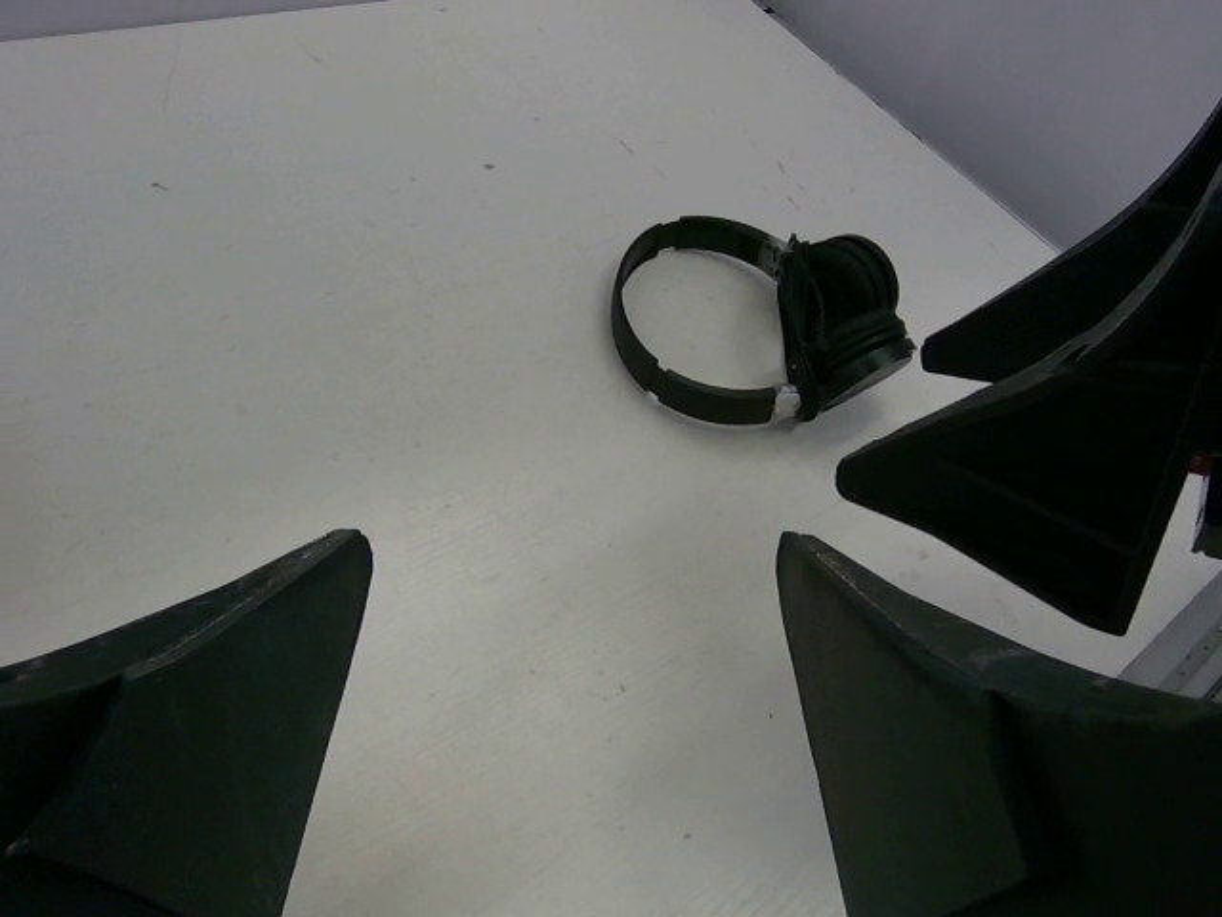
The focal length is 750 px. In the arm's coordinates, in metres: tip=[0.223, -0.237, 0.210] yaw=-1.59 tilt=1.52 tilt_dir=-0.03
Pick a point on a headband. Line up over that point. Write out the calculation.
Headband: pixel (627, 329)
Spot straight below the gripper: (478, 787)
Offset right in the picture ≈ 0.057 m
Offset up in the picture ≈ 0.243 m
Picture right, in the arm's axes = (cos(yaw), sin(yaw)) = (cos(-1.59), sin(-1.59)) = (-0.019, -1.000)
Picture up, in the arm's axes = (-sin(yaw), cos(yaw)) = (1.000, -0.019)
Move = offset right × picture right + offset up × picture up = 0.057 × (-0.019, -1.000) + 0.243 × (1.000, -0.019) = (0.242, -0.062) m
Goal = tip + move = (0.223, -0.237) + (0.242, -0.062) = (0.465, -0.299) m
Distance to move = √(0.242² + (-0.062)²) = 0.250 m
Lined up to begin with (within 0.02 m)? 0.250 ≥ 0.02, so no
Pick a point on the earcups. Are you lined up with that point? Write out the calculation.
Earcups: pixel (844, 325)
Spot straight below the gripper: (478, 787)
Offset right in the picture ≈ 0.172 m
Offset up in the picture ≈ 0.236 m
Picture right, in the arm's axes = (cos(yaw), sin(yaw)) = (cos(-1.59), sin(-1.59)) = (-0.019, -1.000)
Picture up, in the arm's axes = (-sin(yaw), cos(yaw)) = (1.000, -0.019)
Move = offset right × picture right + offset up × picture up = 0.172 × (-0.019, -1.000) + 0.236 × (1.000, -0.019) = (0.233, -0.176) m
Goal = tip + move = (0.223, -0.237) + (0.233, -0.176) = (0.456, -0.413) m
Distance to move = √(0.233² + (-0.176)²) = 0.292 m
Lined up (within 0.02 m)? 0.292 ≥ 0.02, so no
